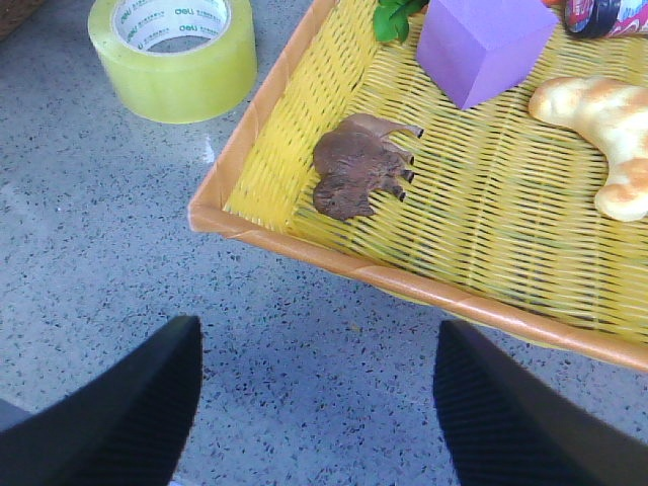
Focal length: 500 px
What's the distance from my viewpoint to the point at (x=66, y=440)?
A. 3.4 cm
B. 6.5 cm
B
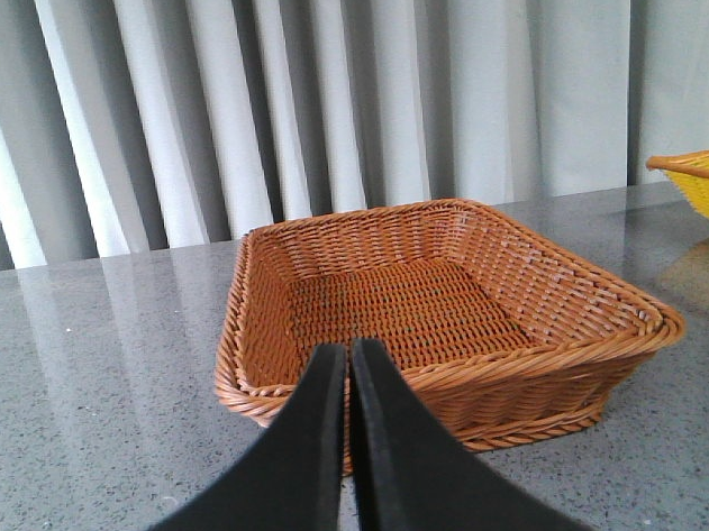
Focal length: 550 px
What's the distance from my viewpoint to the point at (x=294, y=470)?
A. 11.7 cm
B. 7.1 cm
B
